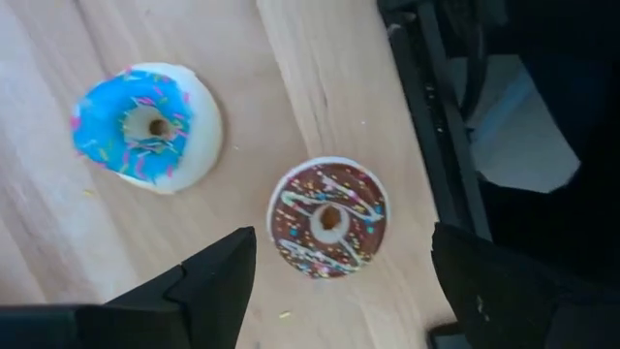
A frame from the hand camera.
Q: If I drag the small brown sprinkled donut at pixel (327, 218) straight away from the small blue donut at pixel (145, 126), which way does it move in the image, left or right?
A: Right
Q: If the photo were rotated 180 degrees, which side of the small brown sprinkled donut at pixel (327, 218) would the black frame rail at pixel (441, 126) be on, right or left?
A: Left
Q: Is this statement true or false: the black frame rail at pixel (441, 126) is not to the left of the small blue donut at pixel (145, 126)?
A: True
